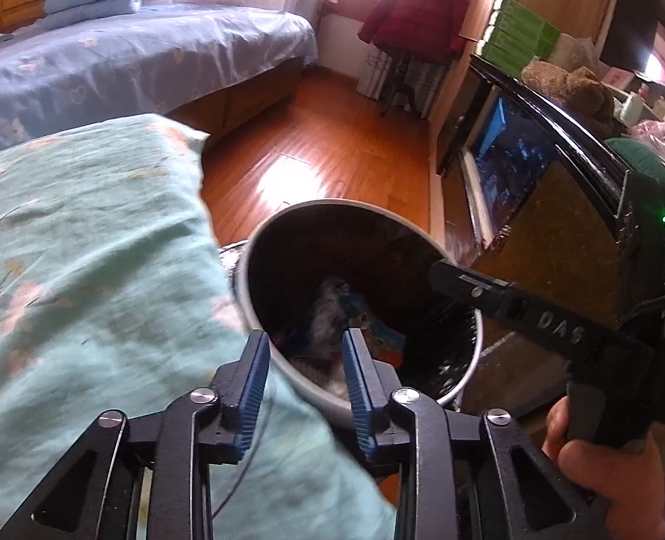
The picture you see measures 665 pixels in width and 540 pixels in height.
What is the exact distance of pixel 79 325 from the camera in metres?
0.129

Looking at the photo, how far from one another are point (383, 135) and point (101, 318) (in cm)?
173.5

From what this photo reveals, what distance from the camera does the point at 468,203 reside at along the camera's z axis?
785 millimetres

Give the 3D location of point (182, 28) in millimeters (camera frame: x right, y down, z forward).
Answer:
(-373, -630, 566)

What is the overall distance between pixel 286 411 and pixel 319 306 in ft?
0.577

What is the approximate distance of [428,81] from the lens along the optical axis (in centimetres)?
187.8

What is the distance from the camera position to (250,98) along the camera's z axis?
42.60 inches

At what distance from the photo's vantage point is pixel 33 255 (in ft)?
0.455

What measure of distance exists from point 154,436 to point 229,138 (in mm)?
1295

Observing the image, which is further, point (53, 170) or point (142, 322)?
point (53, 170)

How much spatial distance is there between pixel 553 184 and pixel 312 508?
514mm

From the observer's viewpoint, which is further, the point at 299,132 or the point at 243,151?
the point at 299,132

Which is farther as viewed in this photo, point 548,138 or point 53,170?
point 548,138

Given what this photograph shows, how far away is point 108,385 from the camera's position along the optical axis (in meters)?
0.117

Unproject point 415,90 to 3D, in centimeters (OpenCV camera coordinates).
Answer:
(63.2, -129.2, 196.4)

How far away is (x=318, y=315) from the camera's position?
310mm

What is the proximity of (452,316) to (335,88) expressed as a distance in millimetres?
2189

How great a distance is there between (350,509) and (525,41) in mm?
1563

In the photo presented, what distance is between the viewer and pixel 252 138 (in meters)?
1.216

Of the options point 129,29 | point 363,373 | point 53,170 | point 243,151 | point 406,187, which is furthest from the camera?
point 406,187

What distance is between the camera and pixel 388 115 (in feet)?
6.222

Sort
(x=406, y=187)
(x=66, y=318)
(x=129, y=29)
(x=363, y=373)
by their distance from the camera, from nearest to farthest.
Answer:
(x=363, y=373) < (x=66, y=318) < (x=129, y=29) < (x=406, y=187)

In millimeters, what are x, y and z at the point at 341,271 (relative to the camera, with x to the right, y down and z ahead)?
(10, 2, 333)
